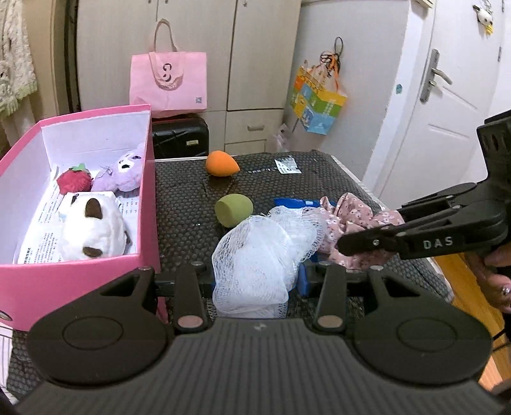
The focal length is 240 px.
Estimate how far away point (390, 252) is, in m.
0.149
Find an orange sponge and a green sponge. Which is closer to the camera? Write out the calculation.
Orange sponge: pixel (220, 164), depth ~ 36.1 cm
Green sponge: pixel (233, 208), depth ~ 27.0 cm
Compare the depths: 27.0 < 36.1
Closer to the camera: green sponge
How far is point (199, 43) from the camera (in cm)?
86.3
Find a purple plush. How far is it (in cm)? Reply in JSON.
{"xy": [123, 176], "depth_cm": 27.7}
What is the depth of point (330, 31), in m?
0.838
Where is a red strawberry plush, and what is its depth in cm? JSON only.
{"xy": [77, 179], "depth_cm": 25.8}
